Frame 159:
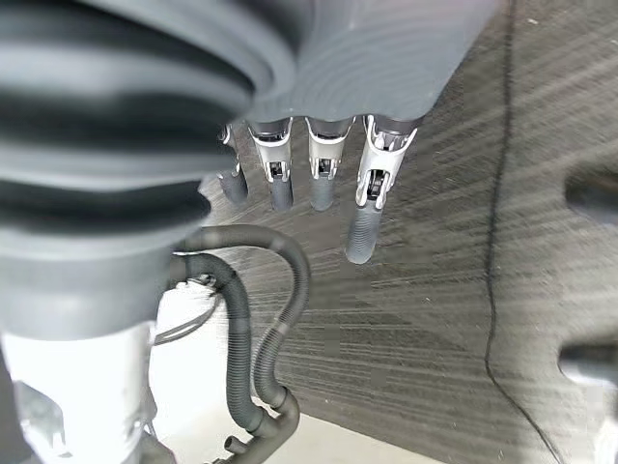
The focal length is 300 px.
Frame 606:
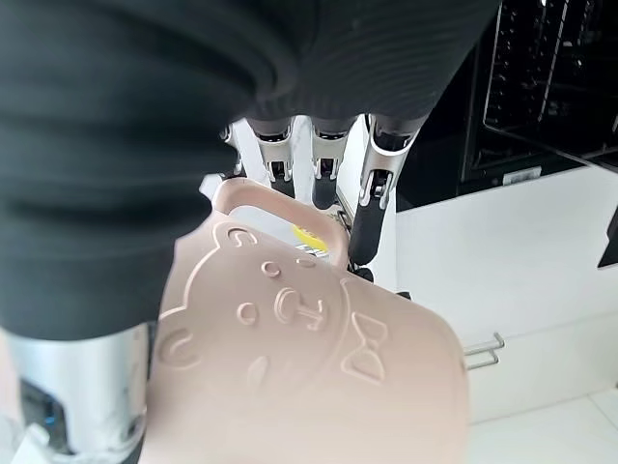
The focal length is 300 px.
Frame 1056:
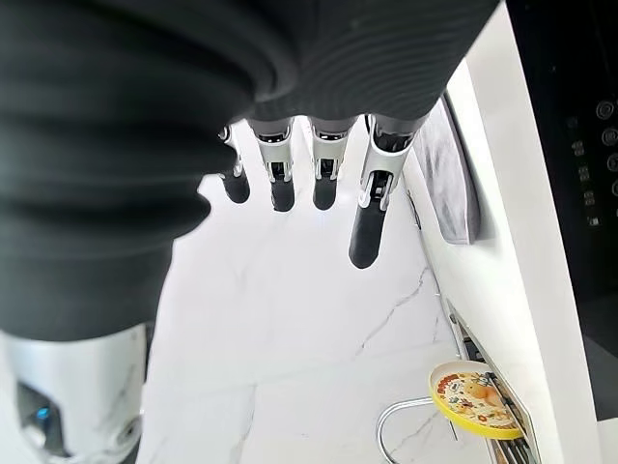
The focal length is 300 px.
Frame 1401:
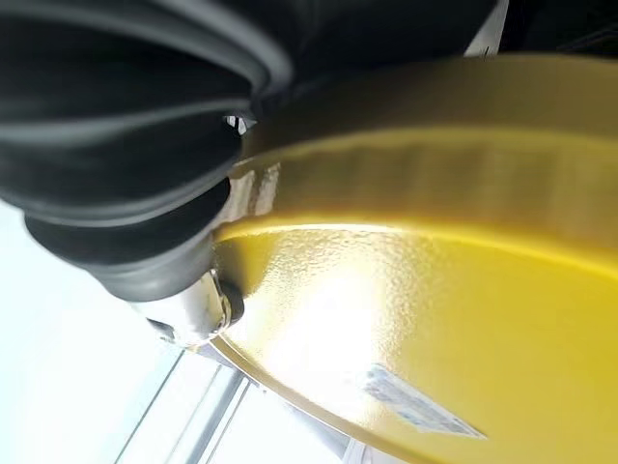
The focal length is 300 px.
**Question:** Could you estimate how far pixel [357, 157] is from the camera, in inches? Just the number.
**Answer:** 2.4

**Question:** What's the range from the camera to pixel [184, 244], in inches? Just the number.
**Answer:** 2.4

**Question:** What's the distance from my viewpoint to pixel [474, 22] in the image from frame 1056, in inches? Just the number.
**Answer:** 2.4

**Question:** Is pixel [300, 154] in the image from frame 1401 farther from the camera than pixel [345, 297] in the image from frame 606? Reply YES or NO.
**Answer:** NO.

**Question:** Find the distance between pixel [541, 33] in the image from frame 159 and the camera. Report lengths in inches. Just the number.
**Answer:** 16.8

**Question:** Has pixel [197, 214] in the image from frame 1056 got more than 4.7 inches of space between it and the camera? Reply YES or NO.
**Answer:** NO.

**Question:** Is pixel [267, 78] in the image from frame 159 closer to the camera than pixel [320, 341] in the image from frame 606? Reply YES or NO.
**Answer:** YES.

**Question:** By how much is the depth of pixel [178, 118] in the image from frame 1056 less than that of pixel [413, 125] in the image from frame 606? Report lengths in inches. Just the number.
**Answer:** 1.7

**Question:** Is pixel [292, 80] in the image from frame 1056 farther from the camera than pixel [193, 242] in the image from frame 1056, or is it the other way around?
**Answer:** pixel [193, 242] in the image from frame 1056

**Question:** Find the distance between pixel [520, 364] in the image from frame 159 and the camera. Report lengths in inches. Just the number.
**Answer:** 22.2

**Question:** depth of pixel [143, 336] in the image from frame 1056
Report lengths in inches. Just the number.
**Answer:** 2.8

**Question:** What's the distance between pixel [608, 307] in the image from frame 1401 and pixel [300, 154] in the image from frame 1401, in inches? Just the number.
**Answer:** 3.0

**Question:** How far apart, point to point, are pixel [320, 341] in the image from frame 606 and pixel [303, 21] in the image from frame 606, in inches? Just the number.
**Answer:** 3.1

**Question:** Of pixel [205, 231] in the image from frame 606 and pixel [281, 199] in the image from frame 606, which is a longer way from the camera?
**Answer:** pixel [281, 199] in the image from frame 606

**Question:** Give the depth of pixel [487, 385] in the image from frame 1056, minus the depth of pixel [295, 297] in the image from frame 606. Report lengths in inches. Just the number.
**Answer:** 18.2

